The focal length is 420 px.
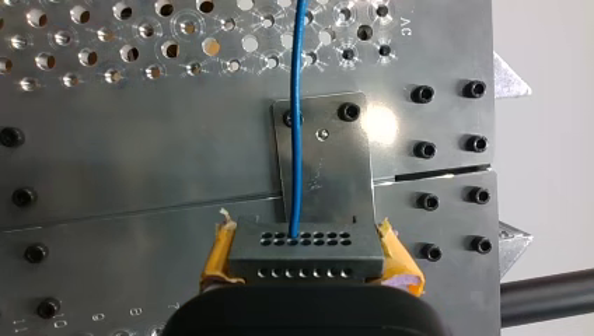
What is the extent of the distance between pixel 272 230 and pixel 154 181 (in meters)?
0.120

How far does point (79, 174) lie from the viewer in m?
0.216

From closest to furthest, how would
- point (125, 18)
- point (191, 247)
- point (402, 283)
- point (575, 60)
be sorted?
point (402, 283) < point (125, 18) < point (191, 247) < point (575, 60)

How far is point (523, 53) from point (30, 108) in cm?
28.8

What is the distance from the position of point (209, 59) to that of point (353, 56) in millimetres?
75

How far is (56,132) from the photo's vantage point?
0.212m

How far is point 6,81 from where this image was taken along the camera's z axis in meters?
0.206

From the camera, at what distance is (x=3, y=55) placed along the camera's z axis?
20.4cm

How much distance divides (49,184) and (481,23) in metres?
0.242

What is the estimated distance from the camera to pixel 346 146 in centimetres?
22.7

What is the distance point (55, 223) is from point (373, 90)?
181mm

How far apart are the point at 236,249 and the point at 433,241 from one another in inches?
6.45

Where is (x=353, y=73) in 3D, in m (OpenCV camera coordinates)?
(0.029, -0.057, 0.225)

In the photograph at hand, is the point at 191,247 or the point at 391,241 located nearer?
the point at 391,241

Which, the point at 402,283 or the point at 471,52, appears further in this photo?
the point at 471,52

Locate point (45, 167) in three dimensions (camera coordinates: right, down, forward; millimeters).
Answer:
(-128, -6, 214)

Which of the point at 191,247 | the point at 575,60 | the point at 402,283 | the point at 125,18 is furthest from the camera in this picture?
the point at 575,60

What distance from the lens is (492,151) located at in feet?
0.789

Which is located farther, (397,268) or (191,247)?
(191,247)

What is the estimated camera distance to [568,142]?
0.289m

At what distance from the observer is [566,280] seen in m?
0.306

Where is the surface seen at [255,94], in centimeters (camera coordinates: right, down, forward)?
(-2.3, -4.5, 22.1)

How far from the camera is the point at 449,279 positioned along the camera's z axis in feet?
0.821
